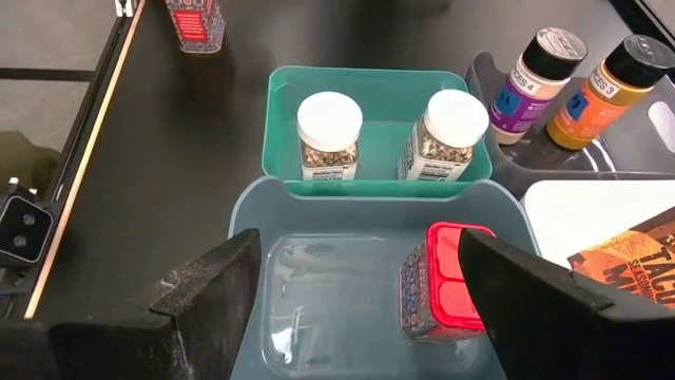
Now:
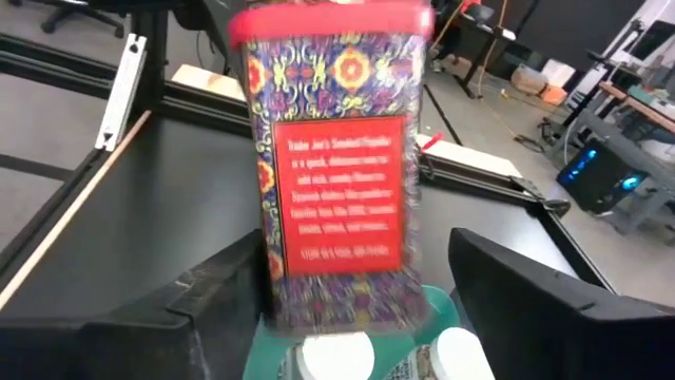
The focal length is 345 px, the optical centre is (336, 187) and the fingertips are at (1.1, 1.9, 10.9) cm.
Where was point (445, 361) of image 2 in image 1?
[434, 116]
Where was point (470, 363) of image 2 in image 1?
[469, 122]
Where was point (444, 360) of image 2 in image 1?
[433, 116]
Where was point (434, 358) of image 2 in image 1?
[426, 118]
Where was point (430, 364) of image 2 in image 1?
[425, 125]
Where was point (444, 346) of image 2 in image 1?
[435, 106]
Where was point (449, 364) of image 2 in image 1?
[439, 119]
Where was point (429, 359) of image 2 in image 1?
[424, 121]
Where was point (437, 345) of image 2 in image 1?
[428, 107]
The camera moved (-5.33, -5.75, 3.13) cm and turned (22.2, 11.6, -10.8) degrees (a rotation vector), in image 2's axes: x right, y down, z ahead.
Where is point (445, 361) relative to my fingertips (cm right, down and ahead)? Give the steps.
Match in image 1: (434, 116)
Lens distortion: small
Corrected for the turn = (434, 116) rotated by (-22.2, -11.6, 10.8) degrees = (360, 264)
Shift in y = 264 − 361 = -97 px
Pixels from centre = 264 − 187 = 77 px
Depth = (focal length × move down − pixels from centre × move ahead) ÷ shift = (345 × (-5.75) − 77 × 3.13) ÷ (-97) = (-1983.75 − 241.01) ÷ (-97) = -2224.76 ÷ (-97) = 22.9 cm
Right of the camera ≈ 7.4 cm
Down from the camera ≈ 11.7 cm
Offset = (right, down, depth) − fingertips = (7.4, 11.7, 22.9) − (1.1, 1.9, 10.9) = (6.3, 9.8, 12.0) cm
Between the fingers? no
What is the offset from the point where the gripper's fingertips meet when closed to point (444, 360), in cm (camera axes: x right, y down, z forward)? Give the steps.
Match in image 1: (433, 116)
Lens distortion: small
Corrected for the turn = (433, 116) rotated by (-22.2, -11.6, 10.8) degrees = (359, 264)
Shift in y = 264 − 360 = -96 px
Pixels from centre = 264 − 187 = 77 px
Depth = (focal length × move down − pixels from centre × move ahead) ÷ shift = (345 × (-5.75) − 77 × 3.13) ÷ (-96) = (-1983.75 − 241.01) ÷ (-96) = -2224.76 ÷ (-96) = 23.2 cm
Right of the camera ≈ 7.4 cm
Down from the camera ≈ 11.8 cm
Offset = (right, down, depth) − fingertips = (7.4, 11.8, 23.2) − (1.1, 1.9, 10.9) = (6.3, 9.9, 12.3) cm
Between the fingers? no
